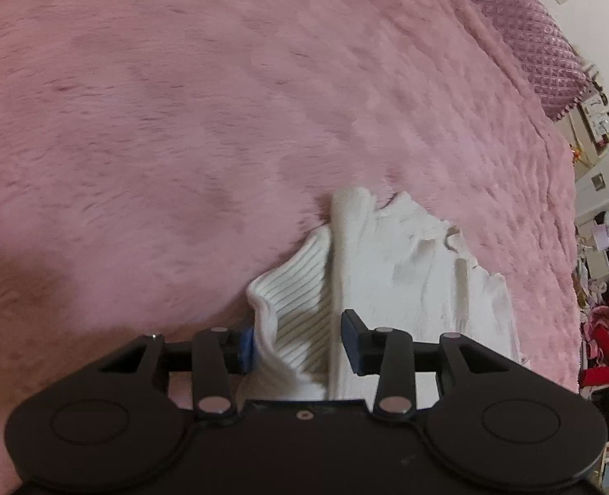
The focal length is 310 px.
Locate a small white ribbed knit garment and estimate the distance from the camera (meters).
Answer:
(400, 269), 0.225 meters

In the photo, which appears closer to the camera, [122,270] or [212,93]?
[122,270]

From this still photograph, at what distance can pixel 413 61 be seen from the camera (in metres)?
0.510

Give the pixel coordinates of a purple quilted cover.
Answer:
(537, 42)

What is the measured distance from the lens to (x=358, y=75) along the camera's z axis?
33.6 cm

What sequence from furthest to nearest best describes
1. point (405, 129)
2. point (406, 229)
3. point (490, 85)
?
1. point (490, 85)
2. point (405, 129)
3. point (406, 229)

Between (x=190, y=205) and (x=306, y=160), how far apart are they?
0.102 m

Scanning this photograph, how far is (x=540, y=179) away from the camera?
747mm

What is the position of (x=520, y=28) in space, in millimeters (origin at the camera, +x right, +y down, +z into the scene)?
(855, -861, 745)

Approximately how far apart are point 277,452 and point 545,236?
36.02 inches

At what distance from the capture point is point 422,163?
13.62 inches

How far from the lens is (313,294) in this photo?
16.7 cm

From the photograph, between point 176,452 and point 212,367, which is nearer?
point 176,452

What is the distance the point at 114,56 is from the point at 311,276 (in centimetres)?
20.7

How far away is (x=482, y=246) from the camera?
385mm

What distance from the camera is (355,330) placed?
0.112m

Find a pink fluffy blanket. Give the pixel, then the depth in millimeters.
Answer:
(173, 137), 168 millimeters

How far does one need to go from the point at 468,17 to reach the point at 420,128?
786 millimetres

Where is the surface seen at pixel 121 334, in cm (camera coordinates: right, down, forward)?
(-8.5, 4.1, 12.1)

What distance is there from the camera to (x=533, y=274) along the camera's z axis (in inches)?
19.50
